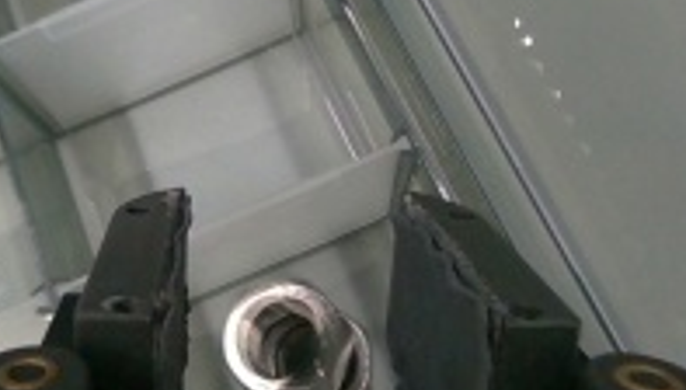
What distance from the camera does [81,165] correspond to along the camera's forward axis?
16.7cm

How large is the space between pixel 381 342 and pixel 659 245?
58 mm

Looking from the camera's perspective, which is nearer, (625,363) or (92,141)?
(625,363)

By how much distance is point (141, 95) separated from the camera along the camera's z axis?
0.555ft

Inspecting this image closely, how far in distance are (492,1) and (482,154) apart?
0.036 meters

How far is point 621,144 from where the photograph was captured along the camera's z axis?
0.554ft

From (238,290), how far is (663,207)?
0.288 ft

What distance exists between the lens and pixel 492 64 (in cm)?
17.3

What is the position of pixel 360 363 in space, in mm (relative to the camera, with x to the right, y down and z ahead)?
(3, 32, 145)

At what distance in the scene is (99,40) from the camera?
0.466 feet

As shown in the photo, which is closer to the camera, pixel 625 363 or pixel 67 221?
pixel 625 363

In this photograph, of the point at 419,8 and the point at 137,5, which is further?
the point at 419,8

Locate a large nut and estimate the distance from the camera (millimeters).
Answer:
(297, 349), 149 millimeters

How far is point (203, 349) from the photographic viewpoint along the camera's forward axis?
6.14 inches

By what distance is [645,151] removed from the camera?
169mm

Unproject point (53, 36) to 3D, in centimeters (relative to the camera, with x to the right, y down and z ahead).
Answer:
(-5.4, -3.0, 13.5)

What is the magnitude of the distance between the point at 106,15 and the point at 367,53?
49mm

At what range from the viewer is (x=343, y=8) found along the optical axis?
0.465 feet
